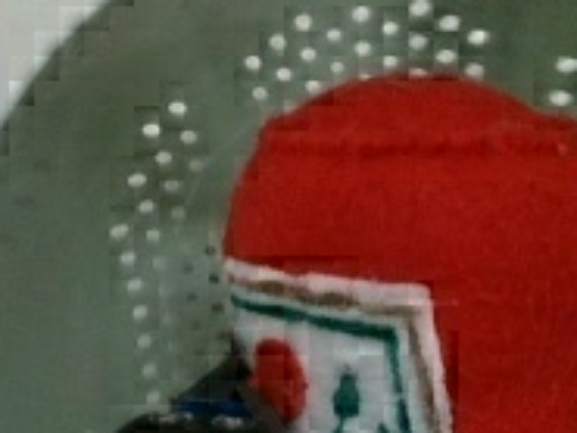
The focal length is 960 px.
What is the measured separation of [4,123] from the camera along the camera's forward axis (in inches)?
8.44

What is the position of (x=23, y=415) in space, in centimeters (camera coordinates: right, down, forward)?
(-5.9, 4.4, 20.9)

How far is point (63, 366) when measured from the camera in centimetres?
21.2

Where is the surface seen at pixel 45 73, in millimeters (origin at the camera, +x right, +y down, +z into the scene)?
(-56, -33, 217)

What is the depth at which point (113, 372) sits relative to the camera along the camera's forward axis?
0.212 meters

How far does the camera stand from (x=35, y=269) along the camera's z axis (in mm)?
213

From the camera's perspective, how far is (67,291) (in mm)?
213

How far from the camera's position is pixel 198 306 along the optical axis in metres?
0.214

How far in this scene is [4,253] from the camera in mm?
212

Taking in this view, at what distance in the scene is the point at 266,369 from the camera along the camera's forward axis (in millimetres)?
158

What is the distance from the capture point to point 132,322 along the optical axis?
0.213 m
